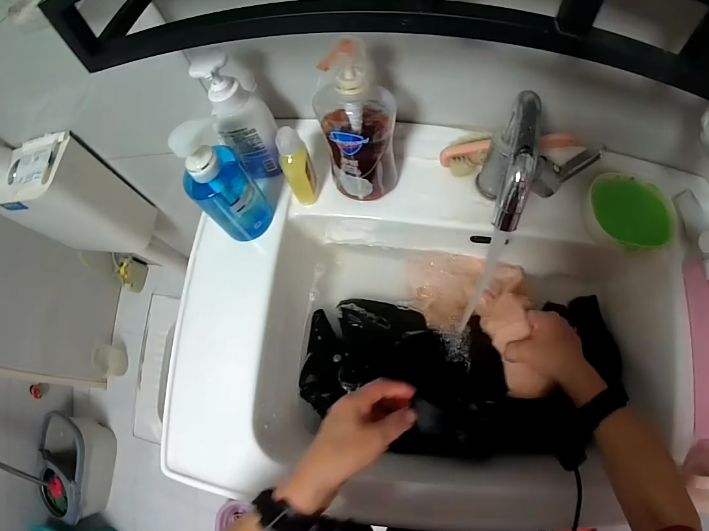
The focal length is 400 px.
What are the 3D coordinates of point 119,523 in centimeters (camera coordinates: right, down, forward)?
(-98.2, 97.8, 112.8)

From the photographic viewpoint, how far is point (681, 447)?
1.149 ft

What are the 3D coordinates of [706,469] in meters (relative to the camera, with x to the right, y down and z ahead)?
(0.413, 0.241, 0.286)

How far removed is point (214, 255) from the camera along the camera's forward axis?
513mm

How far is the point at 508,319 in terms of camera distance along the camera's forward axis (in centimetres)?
46.2

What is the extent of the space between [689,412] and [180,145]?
67.7 centimetres

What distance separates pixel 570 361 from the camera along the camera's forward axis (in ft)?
1.21

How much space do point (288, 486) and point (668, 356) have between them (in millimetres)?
495

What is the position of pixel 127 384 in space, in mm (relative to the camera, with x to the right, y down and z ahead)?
(-917, 446, 1349)

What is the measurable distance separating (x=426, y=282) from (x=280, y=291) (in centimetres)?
20.6

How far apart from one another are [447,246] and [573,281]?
21.3 centimetres

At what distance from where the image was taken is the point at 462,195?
1.683ft

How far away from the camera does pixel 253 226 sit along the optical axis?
48.2cm

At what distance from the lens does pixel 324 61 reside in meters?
0.30

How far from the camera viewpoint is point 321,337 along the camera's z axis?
0.54 metres

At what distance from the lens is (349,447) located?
0.30m
